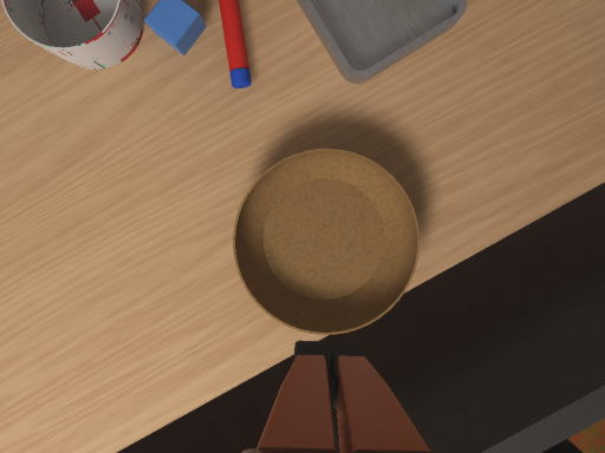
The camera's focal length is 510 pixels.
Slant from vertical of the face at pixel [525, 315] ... 0°
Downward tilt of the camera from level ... 87°
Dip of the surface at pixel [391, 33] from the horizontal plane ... 0°
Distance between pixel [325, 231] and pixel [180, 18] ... 22.7 centimeters
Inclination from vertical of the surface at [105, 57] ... 2°
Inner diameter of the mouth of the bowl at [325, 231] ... 15.6 centimeters
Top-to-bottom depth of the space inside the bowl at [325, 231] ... 4.0 centimeters
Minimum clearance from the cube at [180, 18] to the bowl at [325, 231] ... 13.5 centimeters
